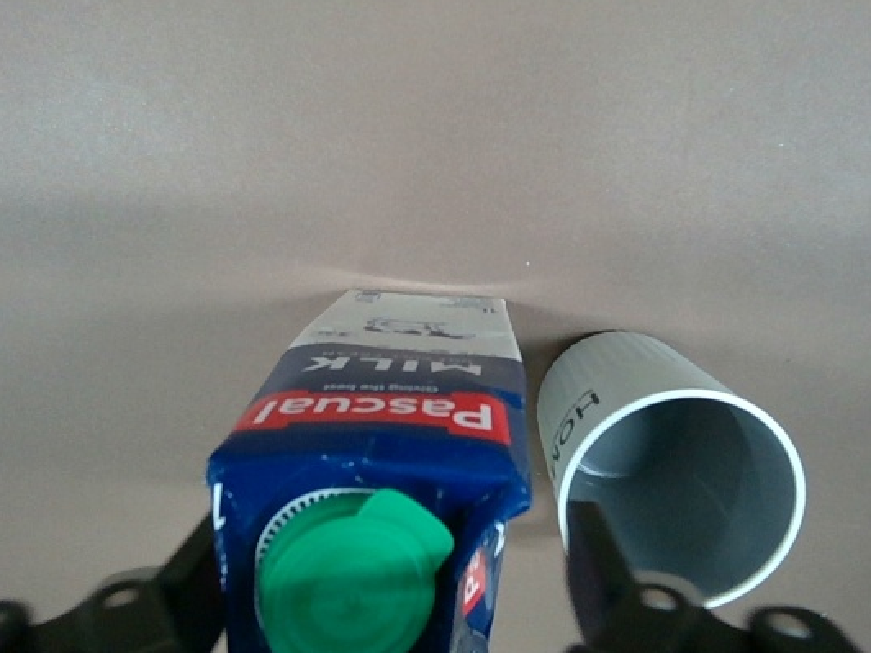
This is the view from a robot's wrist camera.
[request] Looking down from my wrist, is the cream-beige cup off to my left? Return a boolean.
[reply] False
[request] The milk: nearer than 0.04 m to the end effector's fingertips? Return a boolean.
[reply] False
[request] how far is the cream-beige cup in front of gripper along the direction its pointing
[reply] 0.118 m ahead.
